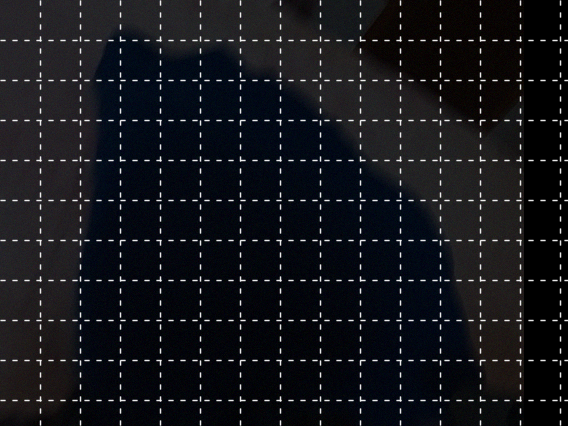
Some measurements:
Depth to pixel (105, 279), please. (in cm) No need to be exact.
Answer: 15 centimeters
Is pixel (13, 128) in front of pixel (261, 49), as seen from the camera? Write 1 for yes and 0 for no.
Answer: 1
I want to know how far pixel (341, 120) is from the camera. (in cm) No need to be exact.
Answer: 43 centimeters
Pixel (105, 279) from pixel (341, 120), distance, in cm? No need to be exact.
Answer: 32 centimeters
